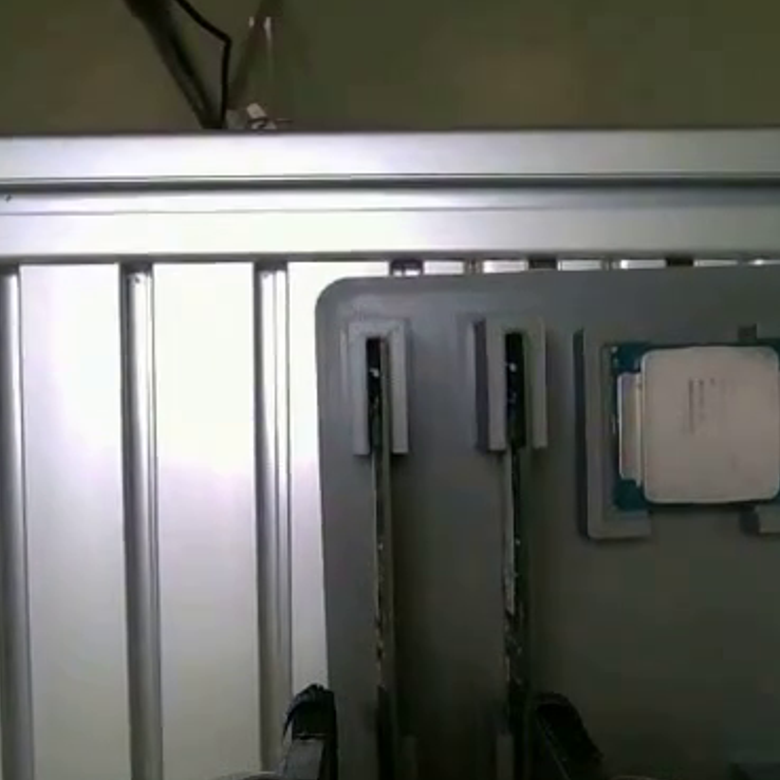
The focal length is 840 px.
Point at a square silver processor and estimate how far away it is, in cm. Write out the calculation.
Location: (711, 415)
Edge pixels: (708, 345), (708, 504)
Size in the image = 504 − 345 = 159 px
True size ≈ 4.2 cm
Distance from the camera = focal length × true size / size in the image = 840 × 4.2 / 159 = 22.2 cm
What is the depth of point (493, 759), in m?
0.23
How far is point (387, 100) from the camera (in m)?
1.09
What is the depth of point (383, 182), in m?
0.24
